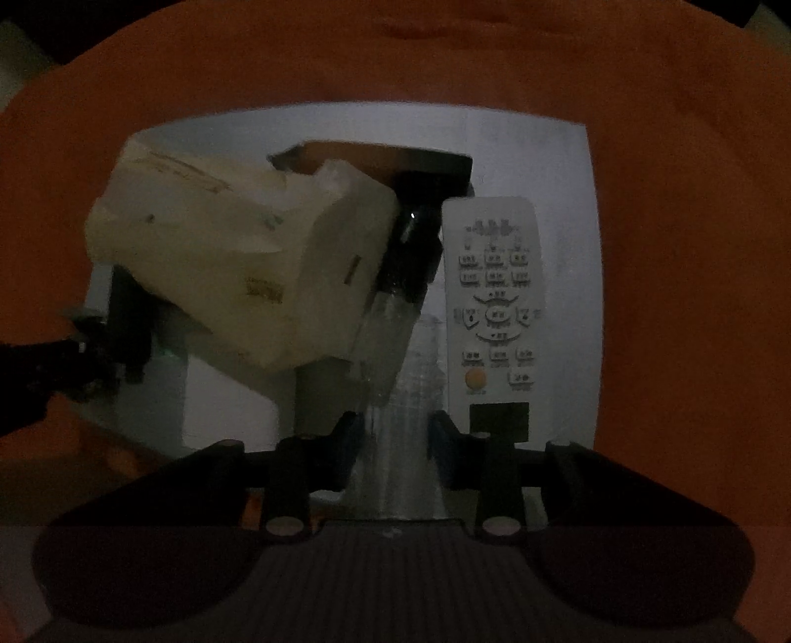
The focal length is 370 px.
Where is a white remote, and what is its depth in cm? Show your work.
Position in the image: (484, 340)
Edge pixels: (447, 321), (541, 318)
Span in the image = √((541 − 447)² + (321 − 318)²) = 94 px
Actual span ≈ 4.7 cm
Distance = focal length × actual span / span in the image = 370 × 4.7 / 94 = 18.5 cm
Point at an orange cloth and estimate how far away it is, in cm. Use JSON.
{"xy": [668, 336], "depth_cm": 19.5}
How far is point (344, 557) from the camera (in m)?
0.050
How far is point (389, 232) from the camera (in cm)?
17.3
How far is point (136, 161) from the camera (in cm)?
11.9
